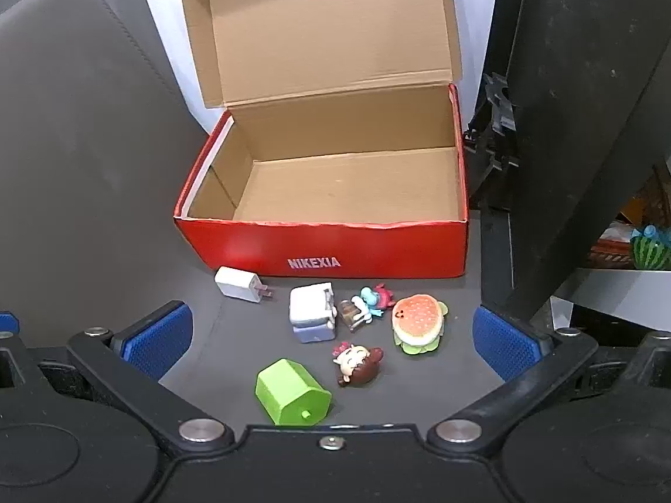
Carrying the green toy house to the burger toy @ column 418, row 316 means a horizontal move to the right in the frame.
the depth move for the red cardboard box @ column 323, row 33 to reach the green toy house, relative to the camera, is closer
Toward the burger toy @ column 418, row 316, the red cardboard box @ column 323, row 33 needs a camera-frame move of 9 centimeters right, 32 centimeters down and 12 centimeters back.
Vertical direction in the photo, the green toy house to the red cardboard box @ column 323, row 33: up.
